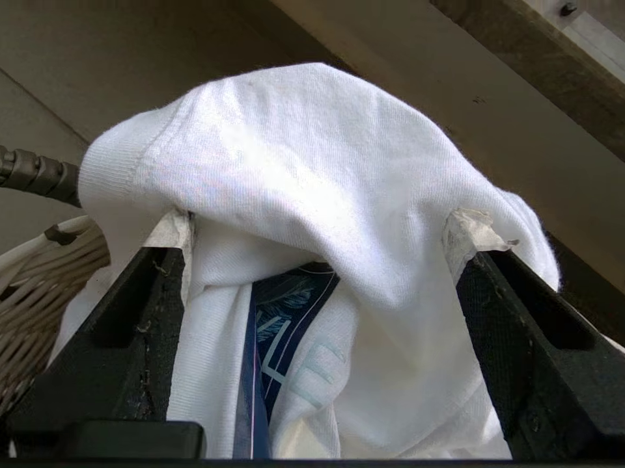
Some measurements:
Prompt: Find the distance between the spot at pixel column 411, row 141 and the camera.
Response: The scene depth at the spot at pixel column 411, row 141 is 13.3 centimetres.

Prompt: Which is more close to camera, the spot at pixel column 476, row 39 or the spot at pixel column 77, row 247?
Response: Between the spot at pixel column 476, row 39 and the spot at pixel column 77, row 247, the one closer to the camera is the spot at pixel column 77, row 247.

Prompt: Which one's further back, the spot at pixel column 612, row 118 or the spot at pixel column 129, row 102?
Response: In this photo, of the spot at pixel column 612, row 118 and the spot at pixel column 129, row 102, the more distant one is the spot at pixel column 129, row 102.

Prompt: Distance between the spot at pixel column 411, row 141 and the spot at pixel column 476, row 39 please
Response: The Euclidean distance from the spot at pixel column 411, row 141 to the spot at pixel column 476, row 39 measures 20.8 centimetres.

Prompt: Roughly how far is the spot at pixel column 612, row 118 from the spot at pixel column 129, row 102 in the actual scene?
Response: Straight-line distance, the spot at pixel column 612, row 118 to the spot at pixel column 129, row 102: 48.1 centimetres.

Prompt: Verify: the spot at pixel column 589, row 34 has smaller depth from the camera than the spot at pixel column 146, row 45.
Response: Yes.

